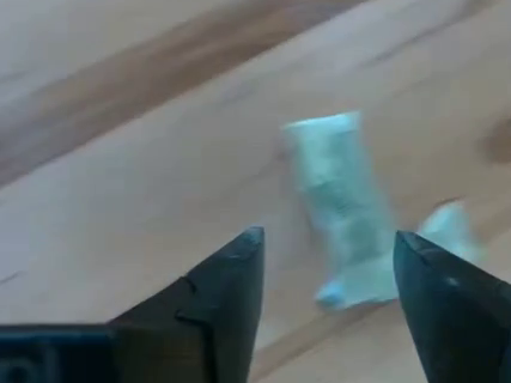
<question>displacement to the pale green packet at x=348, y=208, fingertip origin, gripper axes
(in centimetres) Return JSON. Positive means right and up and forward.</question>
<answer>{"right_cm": 0.7, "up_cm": 0.1, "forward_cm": 2.8}</answer>
